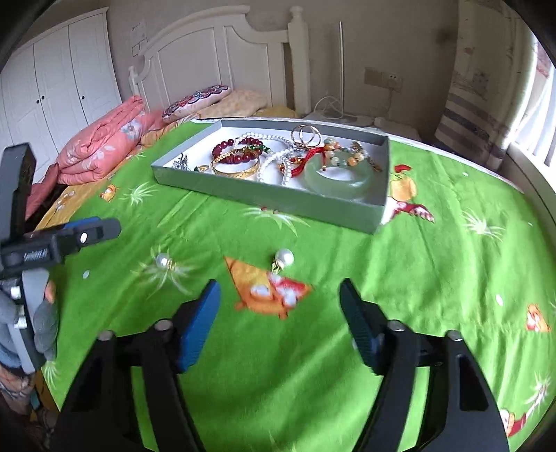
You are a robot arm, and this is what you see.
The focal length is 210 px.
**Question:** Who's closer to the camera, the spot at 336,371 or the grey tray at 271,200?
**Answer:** The spot at 336,371

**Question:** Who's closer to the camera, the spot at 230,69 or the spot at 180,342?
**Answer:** The spot at 180,342

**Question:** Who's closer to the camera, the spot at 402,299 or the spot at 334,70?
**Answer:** The spot at 402,299

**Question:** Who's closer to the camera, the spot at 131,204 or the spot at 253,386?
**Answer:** The spot at 253,386

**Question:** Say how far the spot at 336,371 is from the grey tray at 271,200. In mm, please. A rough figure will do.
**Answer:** Approx. 152 mm

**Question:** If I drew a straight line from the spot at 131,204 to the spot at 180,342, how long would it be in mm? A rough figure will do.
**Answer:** Approx. 257 mm

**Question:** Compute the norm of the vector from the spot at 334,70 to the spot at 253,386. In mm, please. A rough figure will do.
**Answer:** Approx. 1089 mm

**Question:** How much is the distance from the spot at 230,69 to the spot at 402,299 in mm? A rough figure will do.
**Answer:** Approx. 1268 mm

